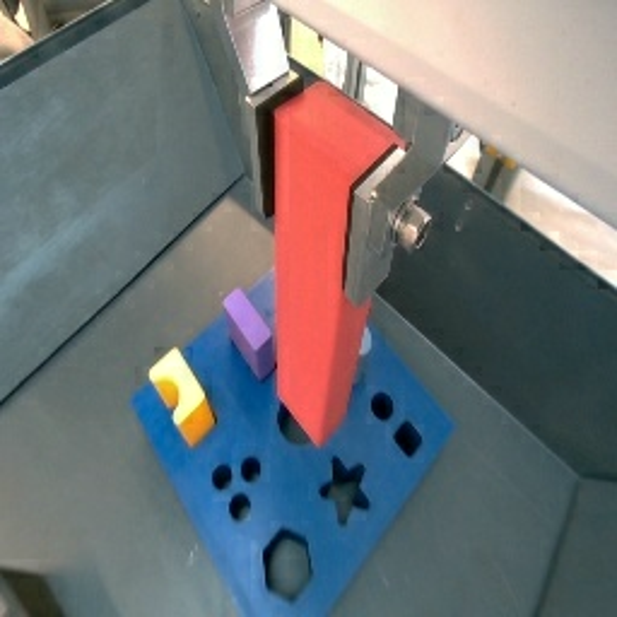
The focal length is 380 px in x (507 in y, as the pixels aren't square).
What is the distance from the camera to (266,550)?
0.33m

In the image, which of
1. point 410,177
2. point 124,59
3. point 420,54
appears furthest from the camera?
point 124,59

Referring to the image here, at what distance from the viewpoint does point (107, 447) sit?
39.8cm

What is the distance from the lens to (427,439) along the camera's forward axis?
0.36 metres

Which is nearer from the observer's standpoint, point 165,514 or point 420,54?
point 420,54

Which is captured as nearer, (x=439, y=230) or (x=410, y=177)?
(x=410, y=177)

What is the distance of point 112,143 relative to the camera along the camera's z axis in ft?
1.53

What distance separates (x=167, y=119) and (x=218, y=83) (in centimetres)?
8.4

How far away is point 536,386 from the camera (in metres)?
0.39

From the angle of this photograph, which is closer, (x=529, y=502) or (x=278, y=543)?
(x=278, y=543)

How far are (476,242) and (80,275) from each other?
449mm

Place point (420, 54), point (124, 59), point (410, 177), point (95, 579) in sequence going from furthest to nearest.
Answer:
point (124, 59)
point (95, 579)
point (410, 177)
point (420, 54)

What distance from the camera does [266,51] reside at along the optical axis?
0.12 meters

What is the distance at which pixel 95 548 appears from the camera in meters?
0.36

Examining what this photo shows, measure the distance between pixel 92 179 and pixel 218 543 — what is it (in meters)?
0.35

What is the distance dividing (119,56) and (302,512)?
0.46 metres

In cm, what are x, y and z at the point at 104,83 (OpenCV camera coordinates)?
(-24.4, -21.0, 46.2)

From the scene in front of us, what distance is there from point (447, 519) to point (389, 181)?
1.143ft

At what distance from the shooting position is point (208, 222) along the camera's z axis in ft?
1.73

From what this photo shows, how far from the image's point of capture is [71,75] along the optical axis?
443 mm

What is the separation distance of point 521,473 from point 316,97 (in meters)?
0.40

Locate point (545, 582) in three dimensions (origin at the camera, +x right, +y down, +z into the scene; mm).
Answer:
(234, 197, 357)

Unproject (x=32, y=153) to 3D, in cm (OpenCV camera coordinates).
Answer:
(-30.5, -13.2, 42.2)
